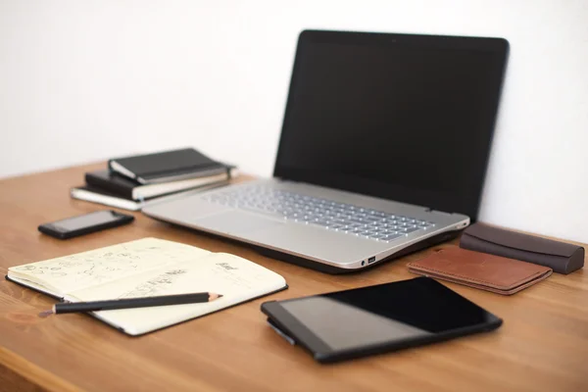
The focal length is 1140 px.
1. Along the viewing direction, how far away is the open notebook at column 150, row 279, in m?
1.11 m
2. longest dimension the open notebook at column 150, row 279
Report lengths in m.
0.27 m
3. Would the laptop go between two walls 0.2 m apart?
no
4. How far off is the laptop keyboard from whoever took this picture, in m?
1.29 m
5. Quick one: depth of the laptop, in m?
1.36 m
